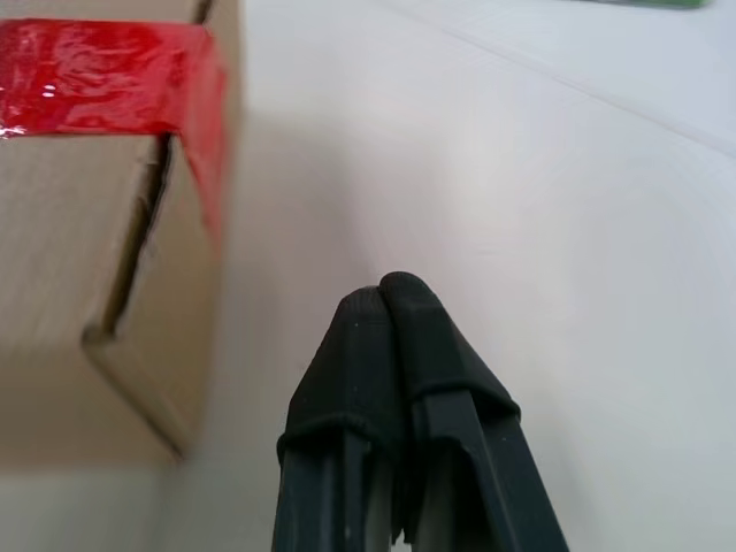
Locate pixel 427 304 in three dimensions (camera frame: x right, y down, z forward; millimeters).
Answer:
(11, 4, 75)

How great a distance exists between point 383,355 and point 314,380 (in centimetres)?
1.1

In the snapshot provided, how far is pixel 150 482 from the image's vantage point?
10.5 centimetres

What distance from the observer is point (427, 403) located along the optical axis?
0.061 metres

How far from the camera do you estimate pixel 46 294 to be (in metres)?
0.064

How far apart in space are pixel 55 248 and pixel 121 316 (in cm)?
1.7

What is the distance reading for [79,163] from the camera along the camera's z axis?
8.0 cm

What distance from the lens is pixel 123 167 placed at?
80 mm

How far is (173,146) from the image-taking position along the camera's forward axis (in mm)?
89

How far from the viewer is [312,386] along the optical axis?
6.3 centimetres

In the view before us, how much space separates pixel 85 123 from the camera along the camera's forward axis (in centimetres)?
8.7

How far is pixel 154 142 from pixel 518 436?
0.266 feet

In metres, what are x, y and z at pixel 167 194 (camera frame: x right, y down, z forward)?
(-0.035, -0.015, 0.082)

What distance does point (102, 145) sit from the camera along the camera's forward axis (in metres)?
0.084

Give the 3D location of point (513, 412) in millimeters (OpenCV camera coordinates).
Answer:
(21, 19, 63)
